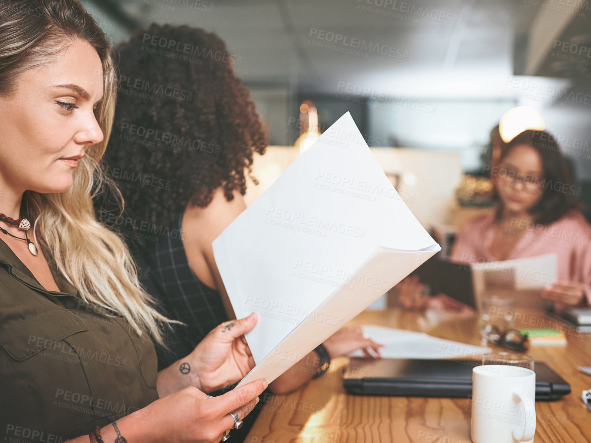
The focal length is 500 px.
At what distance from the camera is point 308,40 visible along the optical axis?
4119 millimetres

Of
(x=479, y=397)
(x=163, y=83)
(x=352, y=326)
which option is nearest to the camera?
(x=479, y=397)

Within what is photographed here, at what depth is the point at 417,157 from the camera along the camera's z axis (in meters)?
4.25

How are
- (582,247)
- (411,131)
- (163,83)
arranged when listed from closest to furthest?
1. (163,83)
2. (582,247)
3. (411,131)

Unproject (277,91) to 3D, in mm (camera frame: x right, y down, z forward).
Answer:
(-158, -1147, 4438)

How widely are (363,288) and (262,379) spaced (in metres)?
0.25

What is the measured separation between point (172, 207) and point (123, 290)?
0.23 m

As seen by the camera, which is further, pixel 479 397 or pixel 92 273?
pixel 92 273

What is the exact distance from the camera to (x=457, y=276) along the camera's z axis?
5.99 ft

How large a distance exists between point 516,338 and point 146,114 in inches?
43.3

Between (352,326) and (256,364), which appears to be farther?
(352,326)

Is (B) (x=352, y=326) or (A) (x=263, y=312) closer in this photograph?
(A) (x=263, y=312)

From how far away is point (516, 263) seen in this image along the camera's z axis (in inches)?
68.0

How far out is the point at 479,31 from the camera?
388 cm

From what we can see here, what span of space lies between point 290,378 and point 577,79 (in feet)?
13.9

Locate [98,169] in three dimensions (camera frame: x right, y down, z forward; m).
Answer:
(-0.46, -0.12, 1.20)

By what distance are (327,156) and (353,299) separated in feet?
0.70

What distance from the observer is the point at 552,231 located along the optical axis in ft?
9.05

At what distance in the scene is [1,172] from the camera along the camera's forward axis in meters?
0.90

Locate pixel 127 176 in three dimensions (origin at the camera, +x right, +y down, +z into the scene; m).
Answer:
(-0.43, -0.11, 1.30)

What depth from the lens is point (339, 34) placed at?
407 cm

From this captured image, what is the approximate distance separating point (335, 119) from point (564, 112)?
6.51 feet

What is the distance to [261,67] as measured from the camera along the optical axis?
4368mm
